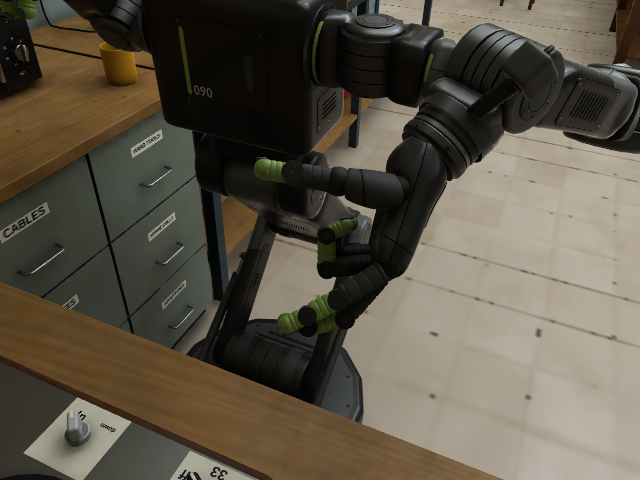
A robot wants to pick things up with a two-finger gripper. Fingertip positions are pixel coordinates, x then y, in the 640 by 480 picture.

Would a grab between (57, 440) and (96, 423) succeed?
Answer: Yes

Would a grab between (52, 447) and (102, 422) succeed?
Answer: Yes

